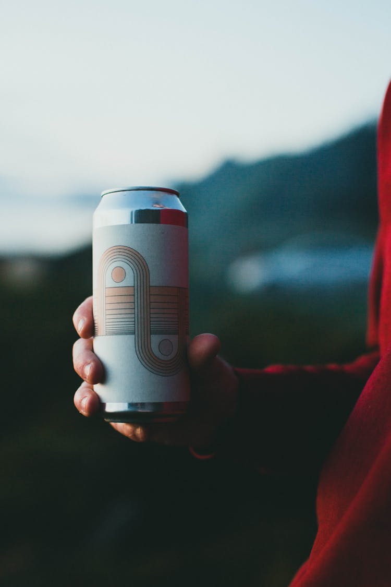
* **estimated depth of the can lid (millimeters):** 610
* **deeper object, the point at (284, 448) vs the point at (144, 198):** point at (284, 448)
* **the tall aluminum can at (142, 303)–the point at (284, 448) distance (millimeters):** 204
* **the tall aluminum can at (142, 303) observed depth (millimeters):** 590
* **the can lid at (141, 189) to the point at (138, 354) dist (millimeters):** 113
